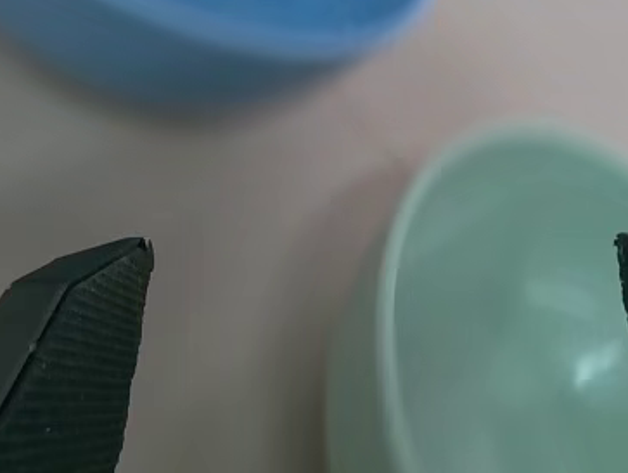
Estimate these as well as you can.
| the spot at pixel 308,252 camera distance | 185mm. |
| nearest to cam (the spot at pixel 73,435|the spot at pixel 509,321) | The spot at pixel 73,435. |
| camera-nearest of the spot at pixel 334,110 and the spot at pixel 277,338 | The spot at pixel 277,338. |
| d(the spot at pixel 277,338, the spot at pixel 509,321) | 69mm. |
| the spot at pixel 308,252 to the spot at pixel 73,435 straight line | 114mm. |
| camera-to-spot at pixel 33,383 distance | 67mm. |
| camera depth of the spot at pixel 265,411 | 155mm. |
